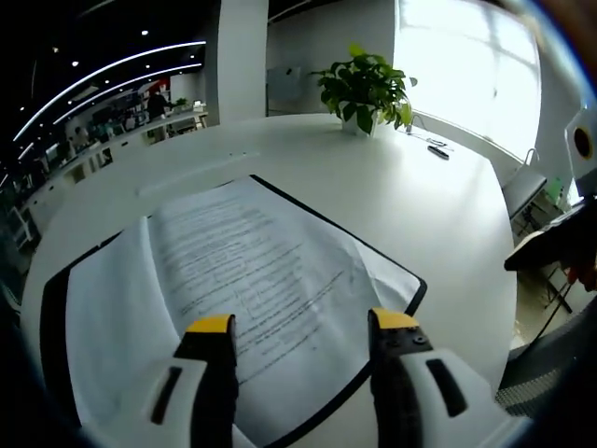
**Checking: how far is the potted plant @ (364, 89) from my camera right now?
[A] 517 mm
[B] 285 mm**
A

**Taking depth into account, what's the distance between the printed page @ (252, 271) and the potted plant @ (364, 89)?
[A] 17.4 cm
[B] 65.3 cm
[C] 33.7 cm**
B

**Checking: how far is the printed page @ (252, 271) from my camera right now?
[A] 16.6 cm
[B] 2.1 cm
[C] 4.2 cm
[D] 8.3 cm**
A

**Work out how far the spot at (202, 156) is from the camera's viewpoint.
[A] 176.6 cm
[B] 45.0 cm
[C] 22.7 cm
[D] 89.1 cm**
B

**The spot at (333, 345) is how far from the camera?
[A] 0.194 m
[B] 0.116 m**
B

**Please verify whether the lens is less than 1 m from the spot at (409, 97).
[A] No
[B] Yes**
A

